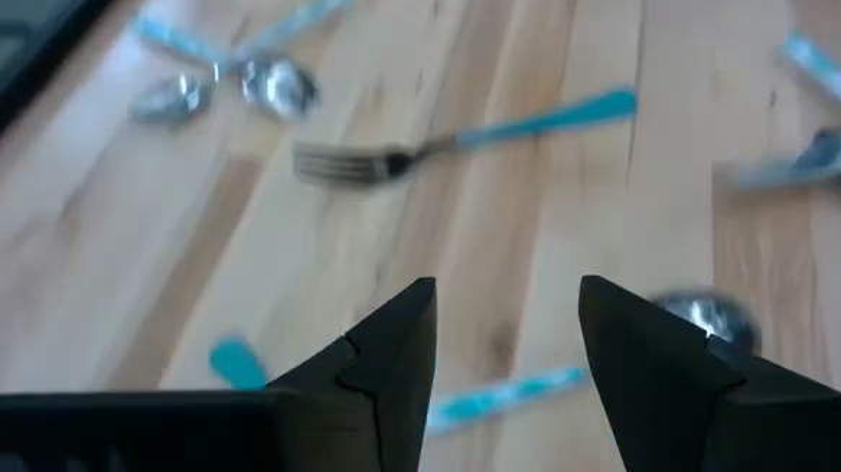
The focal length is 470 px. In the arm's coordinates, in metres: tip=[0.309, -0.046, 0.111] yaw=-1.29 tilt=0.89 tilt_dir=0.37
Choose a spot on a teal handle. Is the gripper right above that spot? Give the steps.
Teal handle: at (508, 394)
Spot straight below the gripper: (519, 391)
Gap right in the image ≈ -0.005 m
Gap up in the image ≈ -0.002 m
Image right, in the arm's axes = (cos(yaw), sin(yaw)) = (cos(-1.29), sin(-1.29)) = (0.277, -0.961)
Image up, in the arm's axes = (-sin(yaw), cos(yaw)) = (0.961, 0.277)
Move = gap right × image right + gap up × image up = -0.005 × (0.277, -0.961) + (-0.002) × (0.961, 0.277) = (-0.003, 0.004) m
New position = tip + move = (0.309, -0.046) + (-0.003, 0.004) = (0.306, -0.042) m
Distance to move = √((-0.003)² + 0.004²) = 0.005 m
Lined up (within 0.02 m)? 0.005 < 0.02, so yes
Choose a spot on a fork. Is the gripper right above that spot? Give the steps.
Fork: at (432, 150)
Spot straight below the gripper: (519, 391)
Gap right in the image ≈ -0.044 m
Gap up in the image ≈ 0.140 m
Image right, in the arm's axes = (cos(yaw), sin(yaw)) = (cos(-1.29), sin(-1.29)) = (0.277, -0.961)
Image up, in the arm's axes = (-sin(yaw), cos(yaw)) = (0.961, 0.277)
Move = gap right × image right + gap up × image up = -0.044 × (0.277, -0.961) + 0.140 × (0.961, 0.277) = (0.122, 0.081) m
New position = tip + move = (0.309, -0.046) + (0.122, 0.081) = (0.431, 0.035) m
Distance to move = √(0.122² + 0.081²) = 0.146 m
Lined up (within 0.02 m)? 0.146 ≥ 0.02, so no
